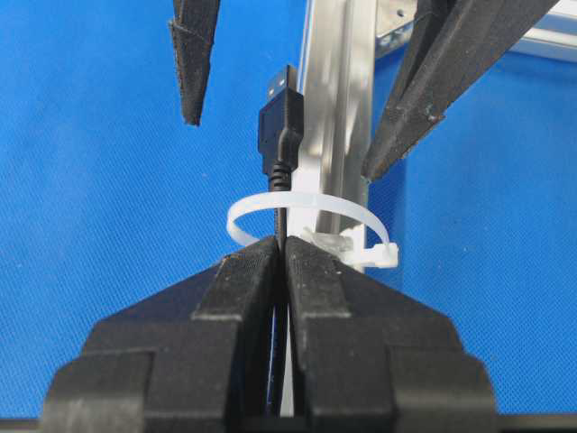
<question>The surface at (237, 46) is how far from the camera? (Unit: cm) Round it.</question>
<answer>Around 28 centimeters</answer>
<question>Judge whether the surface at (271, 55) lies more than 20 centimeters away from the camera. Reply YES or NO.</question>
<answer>YES</answer>
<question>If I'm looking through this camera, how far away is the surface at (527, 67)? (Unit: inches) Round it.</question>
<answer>Around 12 inches</answer>
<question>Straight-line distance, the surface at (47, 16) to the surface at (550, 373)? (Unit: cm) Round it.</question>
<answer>Around 27 centimeters</answer>
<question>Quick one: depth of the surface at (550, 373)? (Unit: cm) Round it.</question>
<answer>Around 23 centimeters</answer>
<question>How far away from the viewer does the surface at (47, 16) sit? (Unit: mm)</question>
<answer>Around 269 millimeters</answer>
